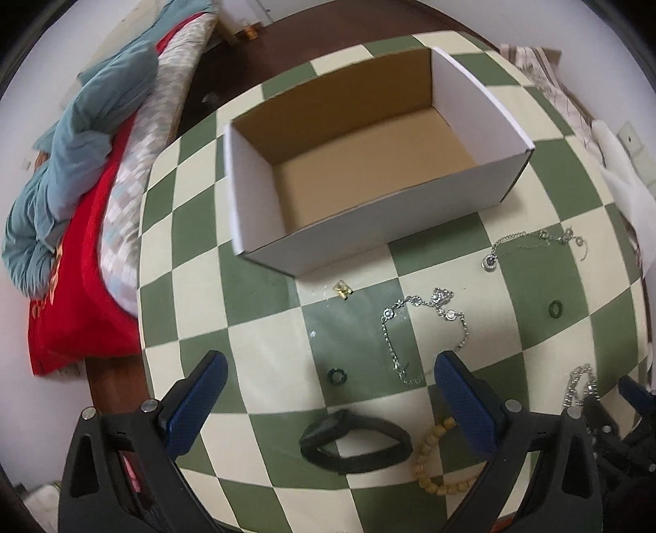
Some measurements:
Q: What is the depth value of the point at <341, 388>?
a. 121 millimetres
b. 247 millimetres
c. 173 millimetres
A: c.
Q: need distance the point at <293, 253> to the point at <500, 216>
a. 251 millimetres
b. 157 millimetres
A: b.
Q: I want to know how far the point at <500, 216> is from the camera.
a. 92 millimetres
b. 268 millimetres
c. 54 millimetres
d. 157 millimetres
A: d.
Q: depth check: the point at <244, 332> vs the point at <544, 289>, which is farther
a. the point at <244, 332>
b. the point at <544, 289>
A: a.
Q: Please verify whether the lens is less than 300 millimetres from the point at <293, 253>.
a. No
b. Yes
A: b.
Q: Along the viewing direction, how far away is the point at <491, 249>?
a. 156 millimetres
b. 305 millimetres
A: a.
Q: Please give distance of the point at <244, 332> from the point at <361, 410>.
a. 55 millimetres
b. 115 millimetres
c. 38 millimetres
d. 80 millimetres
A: b.
